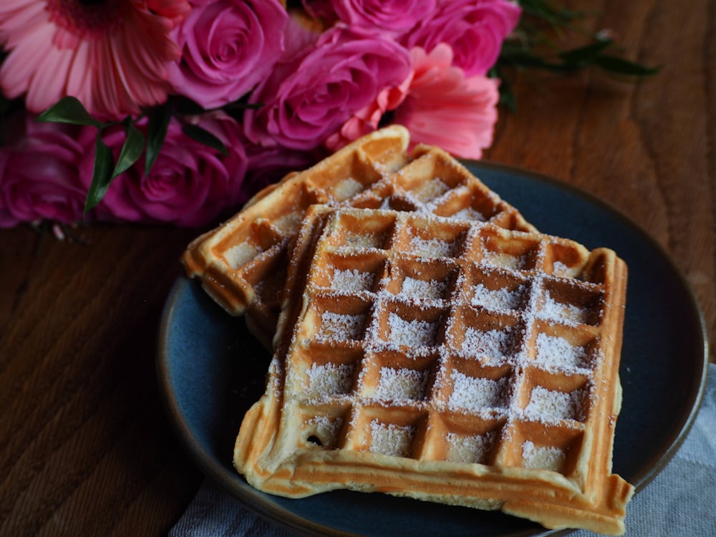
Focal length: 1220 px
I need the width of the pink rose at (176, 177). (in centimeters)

5.8 centimeters

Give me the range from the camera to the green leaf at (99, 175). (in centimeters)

41.5 centimeters

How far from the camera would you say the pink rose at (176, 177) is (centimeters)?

44.5 centimeters

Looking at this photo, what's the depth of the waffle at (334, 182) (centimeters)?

43.6 centimeters

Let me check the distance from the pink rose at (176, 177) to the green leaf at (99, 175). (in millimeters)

37 millimeters

